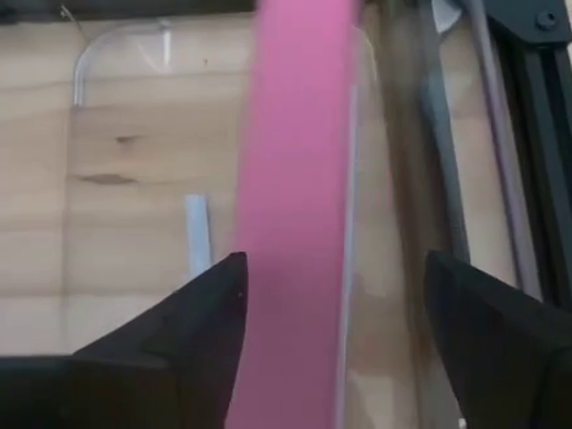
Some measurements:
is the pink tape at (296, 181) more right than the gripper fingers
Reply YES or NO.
NO
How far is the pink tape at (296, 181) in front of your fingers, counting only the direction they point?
0.021 metres
